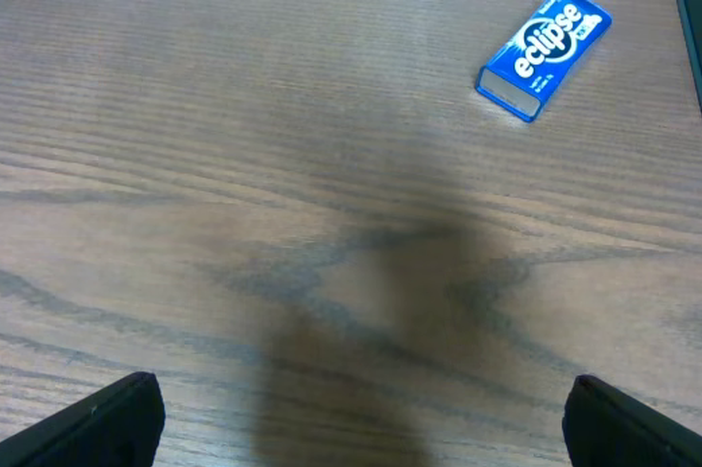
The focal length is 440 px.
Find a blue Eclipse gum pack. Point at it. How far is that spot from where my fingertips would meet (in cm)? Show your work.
Where the fingertips would meet: at (356, 398), depth ≈ 9.5 cm
Blue Eclipse gum pack: at (520, 78), depth ≈ 22.6 cm
Ahead = object depth - fingertip depth = 22.6 - 9.5 = 13.1 cm
Right of the fingertips ≈ 8.4 cm
Down from the fingertips ≈ -12.0 cm
Distance = √(ahead² + right² + down²) = √(13.1² + 8.4² + (-12.0)²) = 19.7 cm
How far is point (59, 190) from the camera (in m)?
0.23
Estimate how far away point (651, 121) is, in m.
0.24
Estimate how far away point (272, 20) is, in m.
0.27
